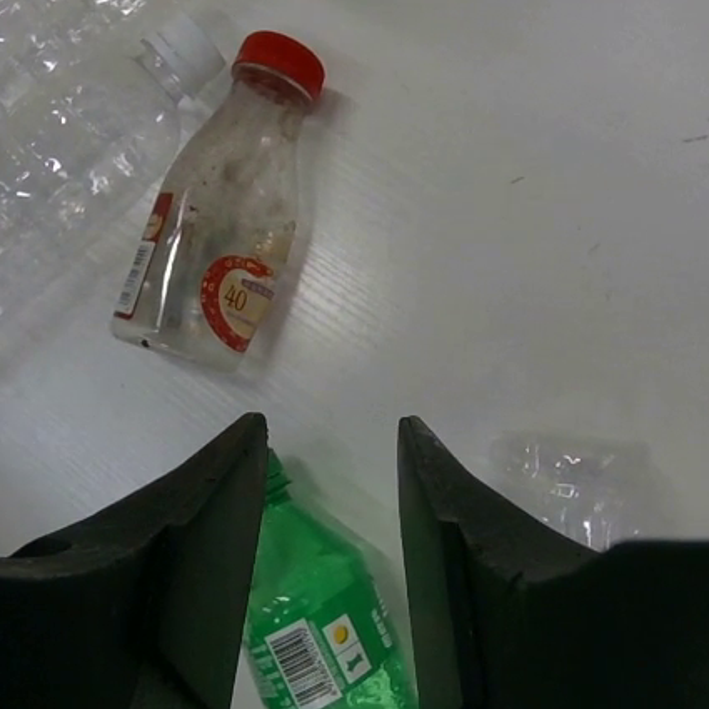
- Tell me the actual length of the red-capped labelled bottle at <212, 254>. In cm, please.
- 14.3 cm
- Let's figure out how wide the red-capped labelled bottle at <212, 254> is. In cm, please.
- 5.7 cm
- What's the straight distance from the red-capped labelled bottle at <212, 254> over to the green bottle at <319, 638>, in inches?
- 6.1 in
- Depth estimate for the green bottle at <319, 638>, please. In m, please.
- 0.237 m
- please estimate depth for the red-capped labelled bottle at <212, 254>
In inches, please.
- 10.6 in
